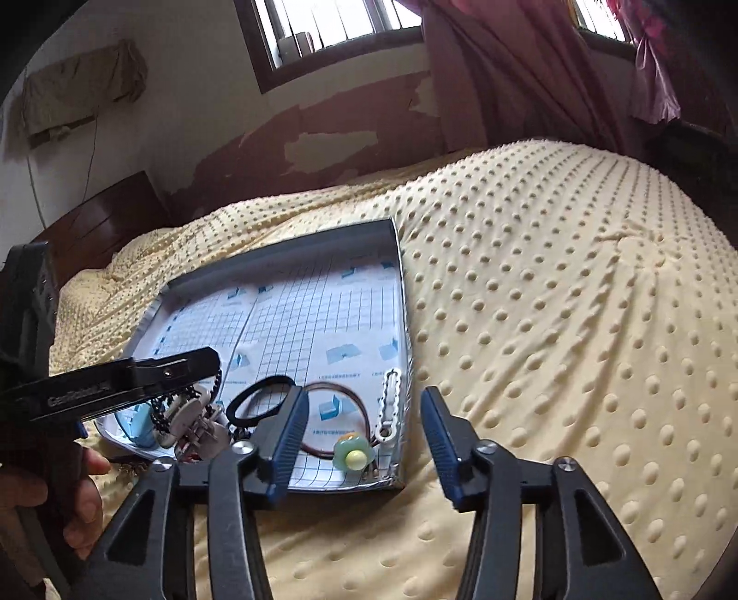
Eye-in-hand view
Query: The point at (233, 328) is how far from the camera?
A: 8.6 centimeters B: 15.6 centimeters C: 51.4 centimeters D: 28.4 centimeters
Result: D: 28.4 centimeters
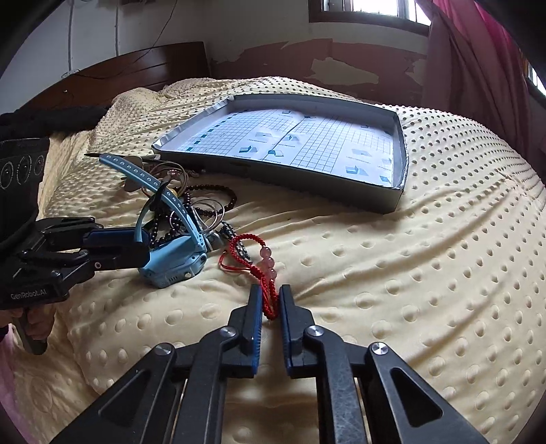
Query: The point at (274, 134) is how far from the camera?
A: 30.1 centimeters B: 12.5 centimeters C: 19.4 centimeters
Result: A: 30.1 centimeters
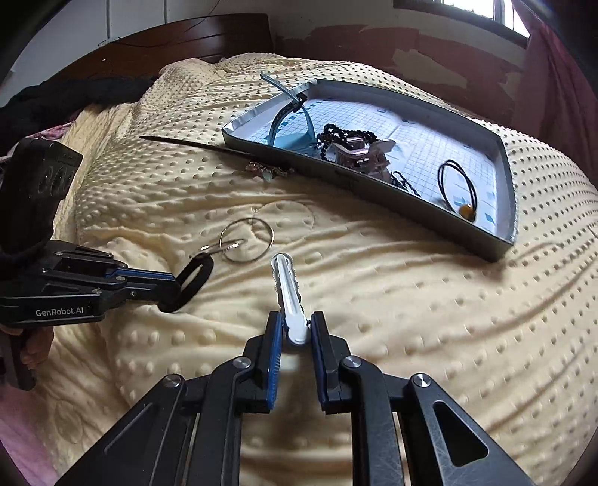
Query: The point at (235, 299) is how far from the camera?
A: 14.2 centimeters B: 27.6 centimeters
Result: A: 14.2 centimeters
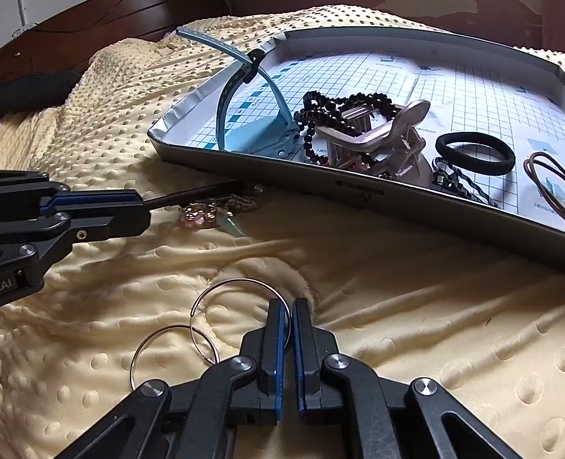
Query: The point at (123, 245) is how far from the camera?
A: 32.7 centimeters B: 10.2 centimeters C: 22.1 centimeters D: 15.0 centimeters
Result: D: 15.0 centimeters
